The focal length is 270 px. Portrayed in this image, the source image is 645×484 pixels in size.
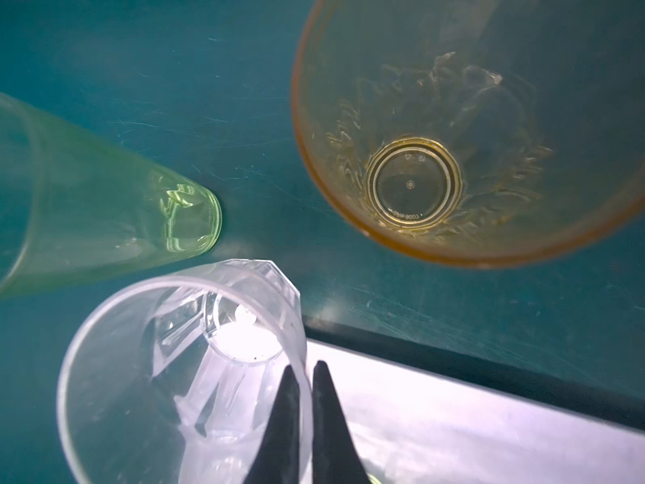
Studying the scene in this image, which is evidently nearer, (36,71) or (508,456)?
(508,456)

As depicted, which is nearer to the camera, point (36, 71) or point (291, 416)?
point (291, 416)

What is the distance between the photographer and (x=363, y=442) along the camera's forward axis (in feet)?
0.64

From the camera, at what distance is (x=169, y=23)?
0.777 ft

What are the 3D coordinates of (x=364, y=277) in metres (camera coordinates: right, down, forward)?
(0.029, 0.023, 0.200)

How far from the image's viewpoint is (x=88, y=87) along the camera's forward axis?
255 millimetres

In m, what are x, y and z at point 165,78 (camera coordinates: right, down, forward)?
(-0.149, -0.144, 0.236)

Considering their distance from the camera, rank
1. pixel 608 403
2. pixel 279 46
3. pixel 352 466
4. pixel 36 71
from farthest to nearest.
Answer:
1. pixel 36 71
2. pixel 279 46
3. pixel 608 403
4. pixel 352 466

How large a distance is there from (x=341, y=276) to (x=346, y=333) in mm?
38

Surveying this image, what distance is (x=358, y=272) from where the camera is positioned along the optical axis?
20.0 cm

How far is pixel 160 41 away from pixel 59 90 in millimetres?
138

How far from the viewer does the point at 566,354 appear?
0.581 ft

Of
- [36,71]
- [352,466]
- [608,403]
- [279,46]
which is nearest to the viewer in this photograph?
[352,466]

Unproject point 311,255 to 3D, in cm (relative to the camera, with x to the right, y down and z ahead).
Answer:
(-1.0, 0.9, 20.7)

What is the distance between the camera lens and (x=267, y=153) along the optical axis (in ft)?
0.70

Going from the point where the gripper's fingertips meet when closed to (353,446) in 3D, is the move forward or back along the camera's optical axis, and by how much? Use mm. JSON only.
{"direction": "back", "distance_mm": 31}

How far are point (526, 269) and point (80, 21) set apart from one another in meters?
0.46

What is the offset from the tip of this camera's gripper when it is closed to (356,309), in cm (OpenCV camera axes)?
(3.2, -0.2, 10.3)

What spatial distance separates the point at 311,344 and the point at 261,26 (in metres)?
0.24

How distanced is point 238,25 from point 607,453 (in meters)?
0.37

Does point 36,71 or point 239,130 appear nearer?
point 239,130

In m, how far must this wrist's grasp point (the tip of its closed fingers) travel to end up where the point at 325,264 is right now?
0.11

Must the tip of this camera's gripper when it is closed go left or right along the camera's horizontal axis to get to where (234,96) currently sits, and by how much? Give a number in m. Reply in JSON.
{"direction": "left", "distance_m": 0.067}

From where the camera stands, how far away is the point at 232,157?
0.22 m

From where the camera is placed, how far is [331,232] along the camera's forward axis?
0.671 ft

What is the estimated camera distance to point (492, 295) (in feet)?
0.61

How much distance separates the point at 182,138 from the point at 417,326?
0.24 m
